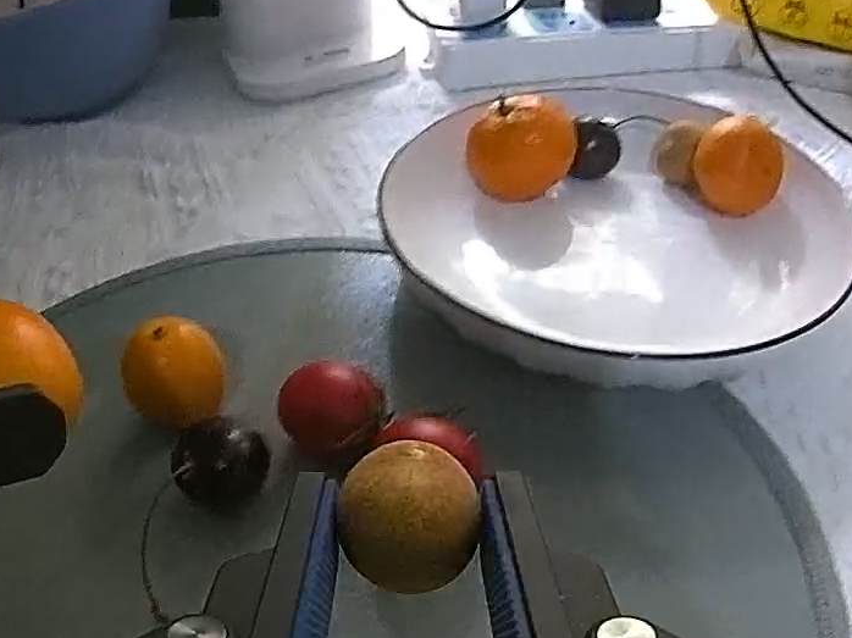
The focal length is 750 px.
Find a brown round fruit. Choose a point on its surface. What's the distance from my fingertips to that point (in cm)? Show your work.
Where the fingertips would meet: at (411, 504), depth ~ 12.9 cm
Brown round fruit: at (411, 519), depth ~ 11.0 cm
Forward = object depth - fingertip depth = 11.0 - 12.9 = -1.9 cm
Right of the fingertips ~ 0.0 cm
Down from the fingertips ~ -0.3 cm
Distance = sqrt(forward**2 + right**2 + down**2) = sqrt((-1.9)**2 + 0.0**2 + (-0.3)**2) = 1.9 cm
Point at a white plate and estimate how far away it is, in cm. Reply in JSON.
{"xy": [662, 279], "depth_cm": 26.0}
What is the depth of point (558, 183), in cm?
31.0
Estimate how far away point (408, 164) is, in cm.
28.8
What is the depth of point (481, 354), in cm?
24.8
